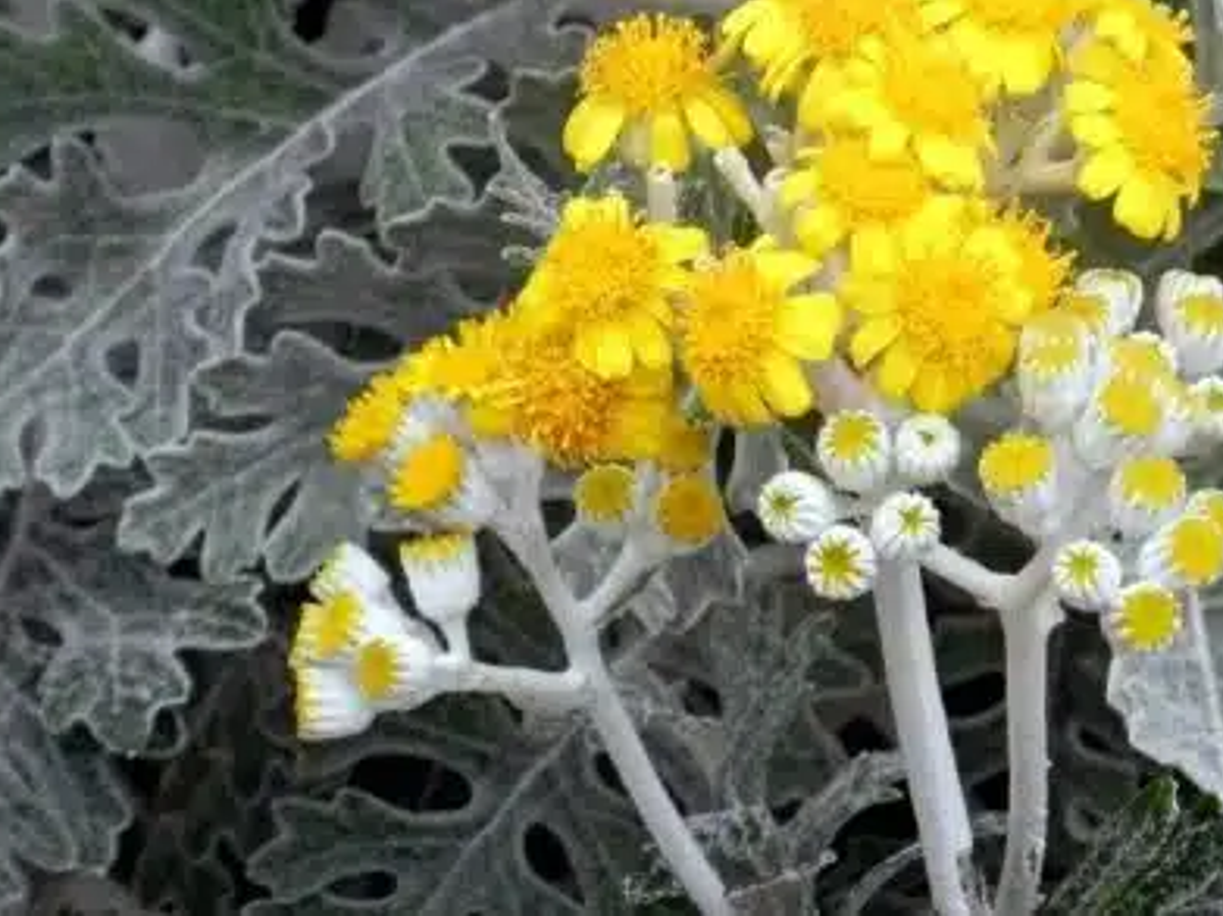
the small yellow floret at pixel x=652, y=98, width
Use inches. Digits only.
0.5
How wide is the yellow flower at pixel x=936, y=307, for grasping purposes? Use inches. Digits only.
0.6
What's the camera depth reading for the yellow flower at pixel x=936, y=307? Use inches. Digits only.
11.6
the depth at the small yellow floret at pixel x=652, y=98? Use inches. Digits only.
12.2
